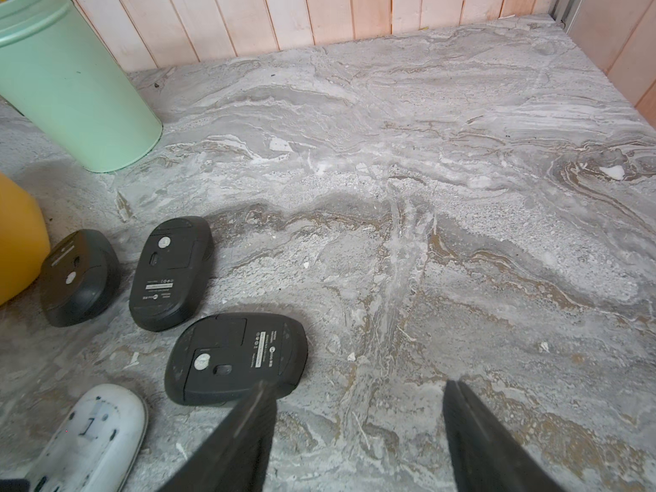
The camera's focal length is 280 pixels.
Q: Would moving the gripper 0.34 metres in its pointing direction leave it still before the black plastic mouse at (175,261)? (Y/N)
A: N
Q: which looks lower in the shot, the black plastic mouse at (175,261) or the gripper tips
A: the gripper tips
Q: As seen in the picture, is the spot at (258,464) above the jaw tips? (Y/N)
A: N
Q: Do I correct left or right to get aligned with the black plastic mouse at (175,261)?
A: left
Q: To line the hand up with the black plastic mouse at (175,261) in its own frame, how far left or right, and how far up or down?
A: left: 0.161 metres / down: 0.041 metres
